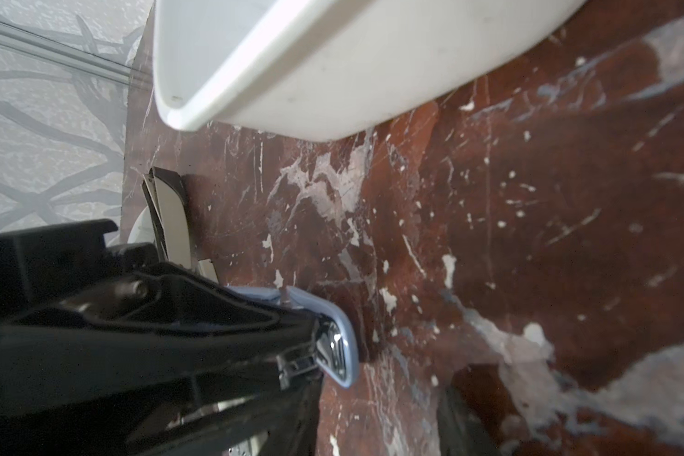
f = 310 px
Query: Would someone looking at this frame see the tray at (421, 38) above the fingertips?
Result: yes
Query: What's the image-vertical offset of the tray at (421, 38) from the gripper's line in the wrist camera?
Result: 90 mm up
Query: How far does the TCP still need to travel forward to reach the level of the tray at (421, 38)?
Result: 17 mm
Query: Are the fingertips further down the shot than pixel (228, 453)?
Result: no
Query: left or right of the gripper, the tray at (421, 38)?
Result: right
